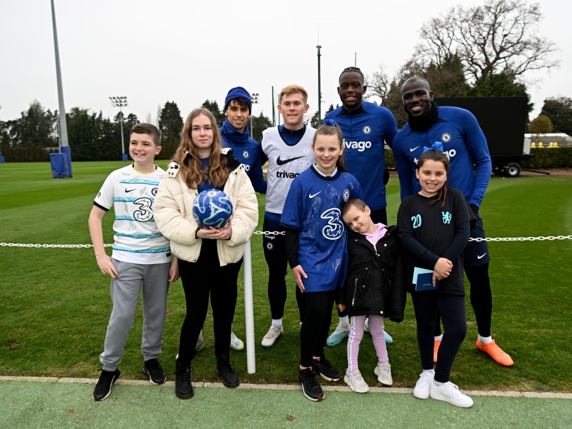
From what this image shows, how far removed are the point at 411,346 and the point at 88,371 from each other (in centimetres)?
278

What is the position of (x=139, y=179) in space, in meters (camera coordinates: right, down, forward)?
(-1.07, -0.26, 3.03)

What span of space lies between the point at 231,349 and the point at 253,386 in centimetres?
80

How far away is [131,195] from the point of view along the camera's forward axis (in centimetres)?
298

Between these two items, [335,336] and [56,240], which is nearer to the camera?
[335,336]

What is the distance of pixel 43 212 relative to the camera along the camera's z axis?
1228 cm

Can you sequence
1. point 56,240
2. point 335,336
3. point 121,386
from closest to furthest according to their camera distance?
point 121,386 < point 335,336 < point 56,240

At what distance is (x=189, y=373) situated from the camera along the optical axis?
3.07 m

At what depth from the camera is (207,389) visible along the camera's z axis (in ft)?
9.87

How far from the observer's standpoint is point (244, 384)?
3.08m

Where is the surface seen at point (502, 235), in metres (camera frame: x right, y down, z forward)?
(4.54, 0.45, 8.39)

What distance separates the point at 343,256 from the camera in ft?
9.70

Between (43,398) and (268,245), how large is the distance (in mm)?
1972

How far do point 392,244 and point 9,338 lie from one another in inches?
148

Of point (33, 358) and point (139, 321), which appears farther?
point (139, 321)

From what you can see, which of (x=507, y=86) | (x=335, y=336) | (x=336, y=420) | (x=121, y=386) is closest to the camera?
(x=336, y=420)

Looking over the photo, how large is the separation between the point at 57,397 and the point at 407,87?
348cm

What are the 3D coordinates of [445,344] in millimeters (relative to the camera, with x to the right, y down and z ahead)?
(1123, 912, 2832)

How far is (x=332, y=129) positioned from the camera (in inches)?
116

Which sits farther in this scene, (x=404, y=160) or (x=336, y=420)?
(x=404, y=160)

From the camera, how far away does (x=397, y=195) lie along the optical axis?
15911mm

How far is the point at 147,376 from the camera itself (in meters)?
3.26

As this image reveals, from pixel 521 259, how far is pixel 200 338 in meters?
5.55
